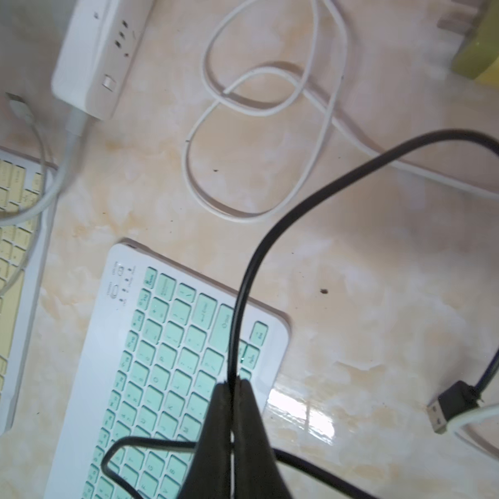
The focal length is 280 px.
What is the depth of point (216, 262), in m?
0.204
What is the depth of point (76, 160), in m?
0.240
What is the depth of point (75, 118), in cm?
20.6
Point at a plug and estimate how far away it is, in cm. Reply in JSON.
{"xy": [458, 399], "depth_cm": 15.1}
